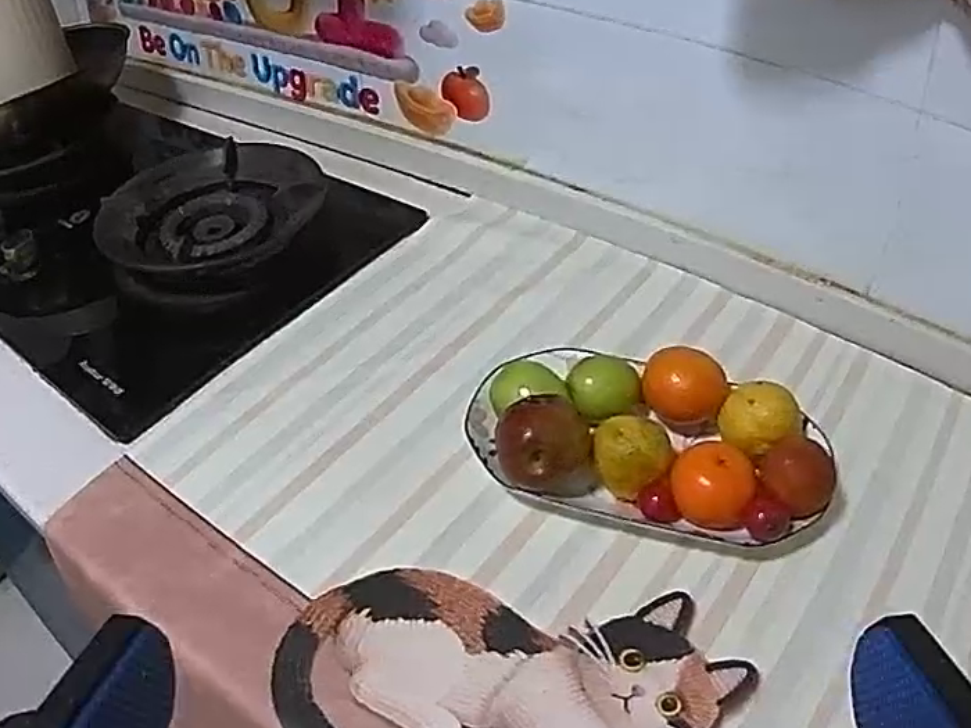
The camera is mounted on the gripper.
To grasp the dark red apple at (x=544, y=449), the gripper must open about 2.5 inches.
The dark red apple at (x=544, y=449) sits 21.8 inches from the camera.
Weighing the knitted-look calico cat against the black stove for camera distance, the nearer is the knitted-look calico cat.
